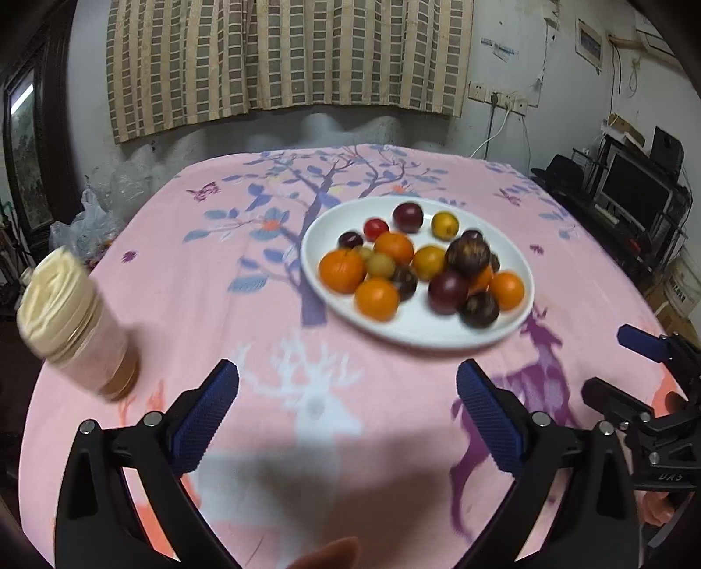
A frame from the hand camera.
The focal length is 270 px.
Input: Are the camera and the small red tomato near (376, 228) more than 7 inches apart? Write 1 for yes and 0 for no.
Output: 1
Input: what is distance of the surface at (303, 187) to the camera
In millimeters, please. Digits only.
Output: 430
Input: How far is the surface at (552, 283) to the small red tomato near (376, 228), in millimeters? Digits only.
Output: 255
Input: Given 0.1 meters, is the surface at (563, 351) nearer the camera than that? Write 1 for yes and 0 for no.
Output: 0
